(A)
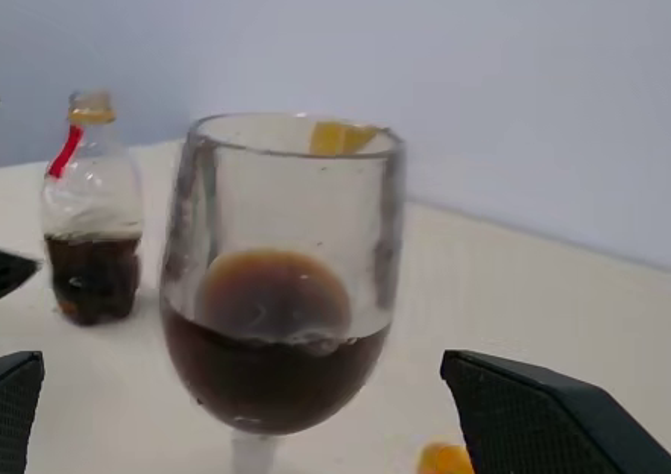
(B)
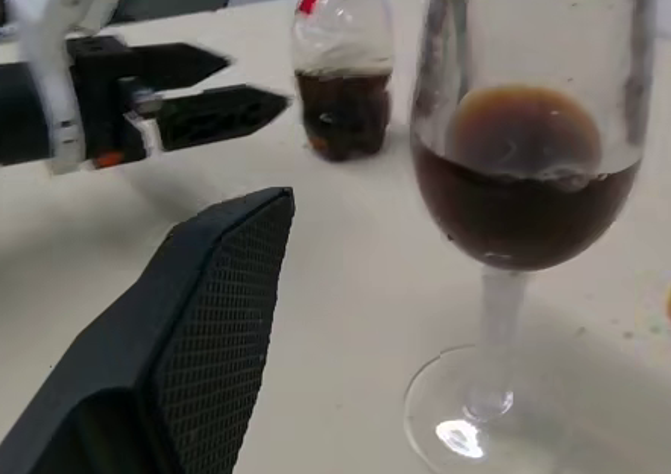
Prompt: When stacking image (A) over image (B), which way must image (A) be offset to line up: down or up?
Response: up

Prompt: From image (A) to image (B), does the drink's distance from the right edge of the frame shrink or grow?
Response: shrink

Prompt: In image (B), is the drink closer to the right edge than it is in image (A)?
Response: yes

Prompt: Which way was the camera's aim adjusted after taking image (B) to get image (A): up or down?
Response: up

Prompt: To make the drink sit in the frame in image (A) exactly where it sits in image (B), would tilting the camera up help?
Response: no

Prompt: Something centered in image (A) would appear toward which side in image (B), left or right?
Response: right

